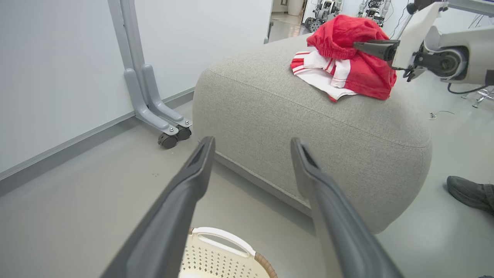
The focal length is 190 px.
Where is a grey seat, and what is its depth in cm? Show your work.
Pixel: (309, 127)
Opposite edges: (200, 75), (425, 178)
Size in the image = sqrt((425 - 200)^2 + (178 - 75)^2) = 247 px
Physical size: about 51.7 cm
Depth = focal length * physical size / size in the image = 190 * 51.7 / 247 = 39.8 cm
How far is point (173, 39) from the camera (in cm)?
72.7
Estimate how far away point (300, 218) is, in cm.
53.7
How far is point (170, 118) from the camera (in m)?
0.719
